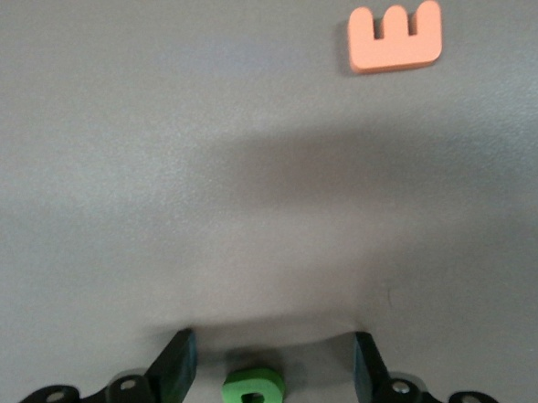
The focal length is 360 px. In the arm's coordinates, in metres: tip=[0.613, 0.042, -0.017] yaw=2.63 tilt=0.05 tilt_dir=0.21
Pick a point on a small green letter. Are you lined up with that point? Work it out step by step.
Small green letter: at (252, 393)
Spot straight below the gripper: (272, 357)
Gap right in the image: about -0.008 m
Gap up in the image: about -0.010 m
Image right, in the arm's axes = (cos(yaw), sin(yaw)) = (cos(2.63), sin(2.63)) = (-0.872, 0.490)
Image up, in the arm's axes = (-sin(yaw), cos(yaw)) = (-0.490, -0.872)
Move = gap right * image right + gap up * image up = -0.008 * (-0.872, 0.490) + (-0.010) * (-0.490, -0.872) = (0.012, 0.005) m
Goal = tip + move = (0.613, 0.042) + (0.012, 0.005) = (0.625, 0.047) m
Length of the move = sqrt(0.012^2 + 0.005^2) = 0.013 m
Lined up (within 0.02 m)? 0.013 < 0.02, so yes
